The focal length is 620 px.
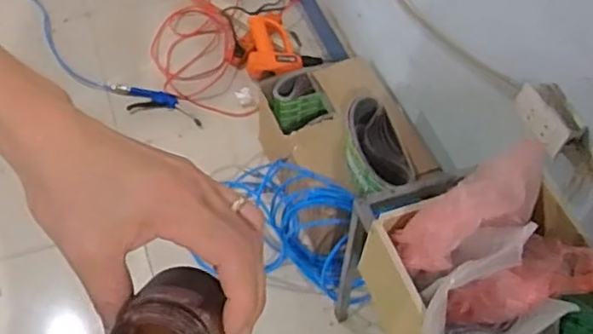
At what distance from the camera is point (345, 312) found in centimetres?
137.2

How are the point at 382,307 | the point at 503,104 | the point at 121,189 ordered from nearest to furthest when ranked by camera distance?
1. the point at 121,189
2. the point at 382,307
3. the point at 503,104

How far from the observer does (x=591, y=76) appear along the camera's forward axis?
919 mm

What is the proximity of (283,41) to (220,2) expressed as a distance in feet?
0.996

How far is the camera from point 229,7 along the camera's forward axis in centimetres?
199.2

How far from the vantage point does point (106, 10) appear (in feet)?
6.771

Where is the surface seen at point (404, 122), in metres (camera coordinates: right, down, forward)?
(0.247, -0.103, 1.433)

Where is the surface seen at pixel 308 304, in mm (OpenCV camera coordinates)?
(28, 310, 1404)

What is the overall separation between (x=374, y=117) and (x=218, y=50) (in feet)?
2.133

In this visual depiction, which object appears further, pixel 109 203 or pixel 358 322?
pixel 358 322

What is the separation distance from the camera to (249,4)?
6.691ft

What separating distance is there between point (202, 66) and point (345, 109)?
1.833 ft

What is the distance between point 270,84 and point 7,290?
79.0cm

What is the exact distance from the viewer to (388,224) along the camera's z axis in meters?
0.847

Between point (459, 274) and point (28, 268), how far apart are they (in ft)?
3.617

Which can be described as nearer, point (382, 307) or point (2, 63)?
point (2, 63)

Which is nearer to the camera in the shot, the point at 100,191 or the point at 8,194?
the point at 100,191

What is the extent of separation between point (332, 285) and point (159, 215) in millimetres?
1152

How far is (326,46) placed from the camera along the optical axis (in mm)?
1876

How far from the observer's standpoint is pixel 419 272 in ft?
2.670

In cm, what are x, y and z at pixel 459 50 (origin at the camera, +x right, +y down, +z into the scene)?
(32.2, -22.9, 123.1)

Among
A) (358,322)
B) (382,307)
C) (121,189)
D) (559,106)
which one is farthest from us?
(358,322)

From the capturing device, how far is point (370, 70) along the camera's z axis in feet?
5.230
